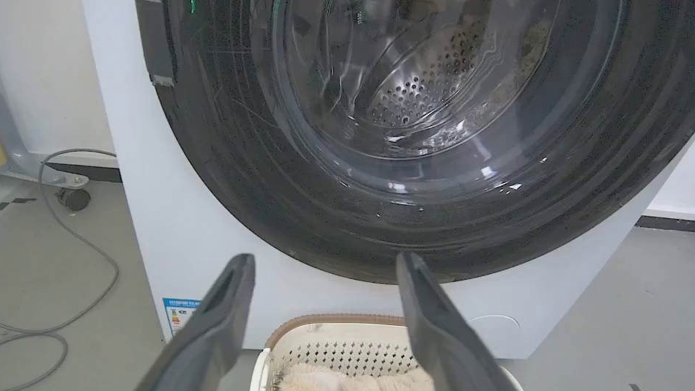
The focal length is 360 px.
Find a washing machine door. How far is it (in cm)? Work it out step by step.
Location: (219, 164)
Edges: (174, 136), (691, 136)
Apparent span = 691 − 174 = 517 px
Physical span ≈ 48.0 cm
Depth = focal length × physical span / apparent span = 360 × 48.0 / 517 = 33.4 cm
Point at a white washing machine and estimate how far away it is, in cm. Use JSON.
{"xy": [175, 230], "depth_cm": 42.2}
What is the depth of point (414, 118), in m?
0.403
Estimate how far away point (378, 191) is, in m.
0.411
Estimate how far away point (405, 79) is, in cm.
38.0
